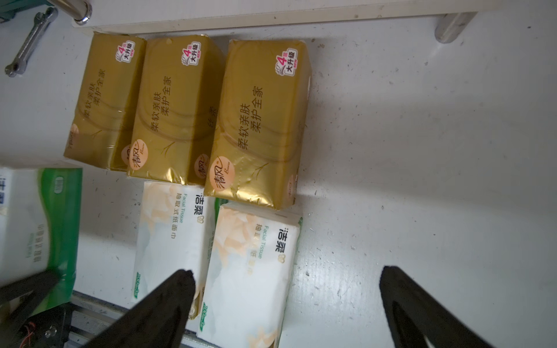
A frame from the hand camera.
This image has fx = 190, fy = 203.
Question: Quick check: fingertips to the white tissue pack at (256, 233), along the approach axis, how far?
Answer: 0.089m or so.

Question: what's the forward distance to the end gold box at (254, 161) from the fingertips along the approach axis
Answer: 0.108m from the fingertips.

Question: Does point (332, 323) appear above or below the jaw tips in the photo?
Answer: Point (332, 323) appears below the jaw tips in the photo.

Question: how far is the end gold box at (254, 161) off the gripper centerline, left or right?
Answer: Roughly 0.029m to the left for the end gold box at (254, 161).

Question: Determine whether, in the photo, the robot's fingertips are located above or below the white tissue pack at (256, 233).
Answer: The robot's fingertips appear below the white tissue pack at (256, 233) in the photo.

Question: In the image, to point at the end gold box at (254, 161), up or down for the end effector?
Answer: Up, as the camera sees it.

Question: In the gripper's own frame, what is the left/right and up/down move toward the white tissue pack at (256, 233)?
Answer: The in-plane displacement from the gripper axis to the white tissue pack at (256, 233) amounts to 0.028m to the left and 0.056m down.

